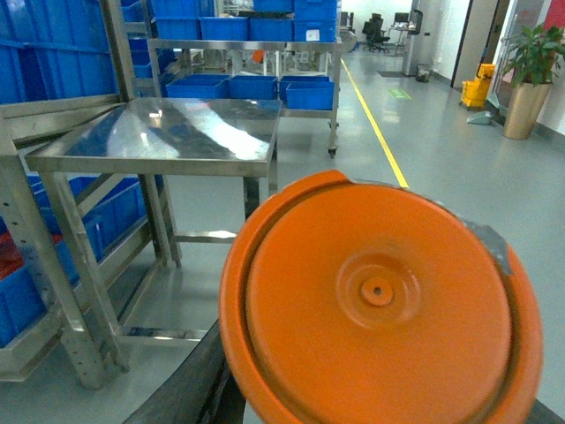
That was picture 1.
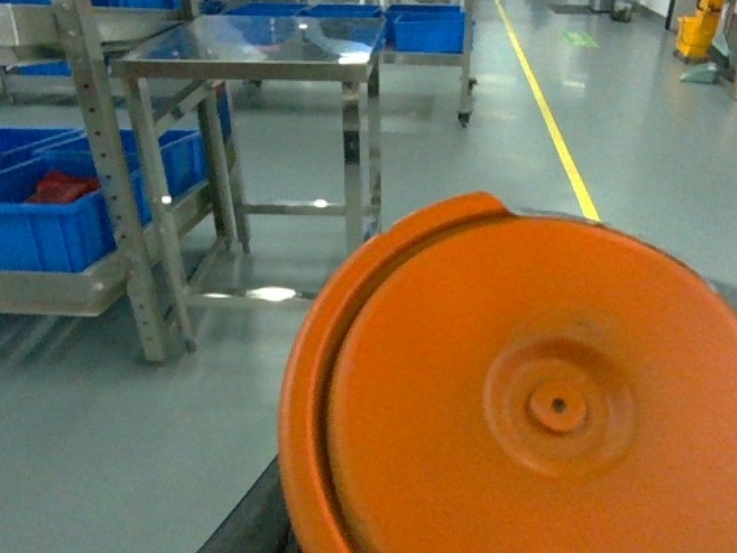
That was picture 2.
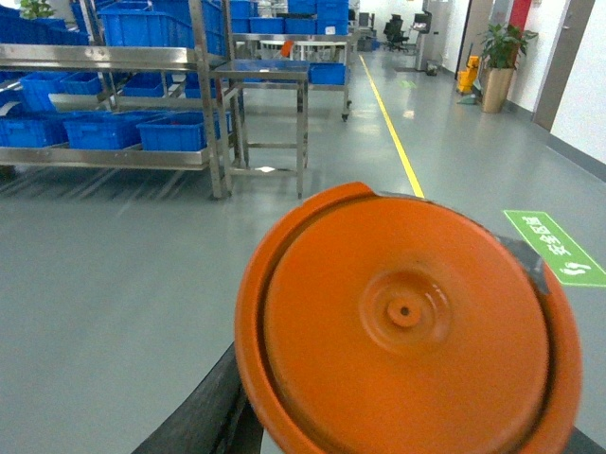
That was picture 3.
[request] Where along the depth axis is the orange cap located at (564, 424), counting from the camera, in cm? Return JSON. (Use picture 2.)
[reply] {"result_cm": 7.4}
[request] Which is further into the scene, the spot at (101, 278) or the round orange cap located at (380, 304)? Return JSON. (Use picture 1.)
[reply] {"result": "spot at (101, 278)"}
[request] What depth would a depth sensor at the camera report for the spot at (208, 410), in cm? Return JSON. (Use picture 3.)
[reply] {"result_cm": 7.0}
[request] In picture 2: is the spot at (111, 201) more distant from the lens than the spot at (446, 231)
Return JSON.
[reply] {"result": true}
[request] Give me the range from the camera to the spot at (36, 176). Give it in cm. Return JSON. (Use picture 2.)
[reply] {"result_cm": 176.1}
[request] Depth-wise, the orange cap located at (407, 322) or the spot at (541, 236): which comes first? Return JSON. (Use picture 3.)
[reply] {"result": "orange cap located at (407, 322)"}
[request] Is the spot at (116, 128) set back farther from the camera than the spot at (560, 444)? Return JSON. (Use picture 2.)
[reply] {"result": true}
